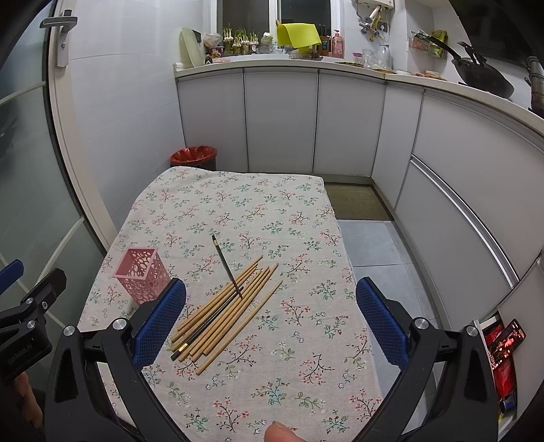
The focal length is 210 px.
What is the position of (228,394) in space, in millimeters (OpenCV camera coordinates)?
(-64, 257, 229)

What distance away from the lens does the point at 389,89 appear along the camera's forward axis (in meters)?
0.852

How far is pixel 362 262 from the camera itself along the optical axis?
83.0cm

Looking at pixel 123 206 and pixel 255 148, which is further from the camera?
pixel 255 148

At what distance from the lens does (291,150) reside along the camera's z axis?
119.1cm

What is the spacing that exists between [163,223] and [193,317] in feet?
1.030

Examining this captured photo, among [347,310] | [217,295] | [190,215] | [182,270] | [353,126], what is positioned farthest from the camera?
[353,126]

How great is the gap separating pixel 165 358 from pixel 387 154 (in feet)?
4.147

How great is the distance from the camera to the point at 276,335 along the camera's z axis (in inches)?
12.36

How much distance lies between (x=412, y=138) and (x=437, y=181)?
0.859ft

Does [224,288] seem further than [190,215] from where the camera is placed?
No

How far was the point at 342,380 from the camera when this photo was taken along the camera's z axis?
9.41 inches

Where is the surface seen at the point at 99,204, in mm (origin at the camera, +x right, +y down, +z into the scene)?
(-466, -49, 424)

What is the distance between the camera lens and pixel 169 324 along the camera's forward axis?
0.079 metres

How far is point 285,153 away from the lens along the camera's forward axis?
1.202 m

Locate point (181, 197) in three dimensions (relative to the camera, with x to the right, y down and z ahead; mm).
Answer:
(-297, -83, 643)

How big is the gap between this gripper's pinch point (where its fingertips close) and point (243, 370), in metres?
0.239

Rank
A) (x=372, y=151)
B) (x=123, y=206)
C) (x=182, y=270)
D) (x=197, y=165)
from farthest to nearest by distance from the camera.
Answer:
(x=372, y=151)
(x=197, y=165)
(x=123, y=206)
(x=182, y=270)

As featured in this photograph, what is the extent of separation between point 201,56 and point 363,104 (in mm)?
1135

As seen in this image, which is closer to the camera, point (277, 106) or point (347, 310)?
point (347, 310)

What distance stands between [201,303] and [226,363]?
5.10 inches

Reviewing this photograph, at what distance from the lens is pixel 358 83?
0.897 metres

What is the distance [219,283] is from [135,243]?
0.284 metres

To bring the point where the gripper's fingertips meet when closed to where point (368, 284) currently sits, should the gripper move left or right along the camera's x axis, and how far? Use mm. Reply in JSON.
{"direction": "right", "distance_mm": 49}

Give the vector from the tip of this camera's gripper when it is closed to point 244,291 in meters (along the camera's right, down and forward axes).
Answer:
(-0.054, 0.096, 0.254)

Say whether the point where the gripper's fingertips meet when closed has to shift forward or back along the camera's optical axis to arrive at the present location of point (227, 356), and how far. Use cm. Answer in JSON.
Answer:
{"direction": "forward", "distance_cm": 15.2}

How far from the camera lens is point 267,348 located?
11.59 inches
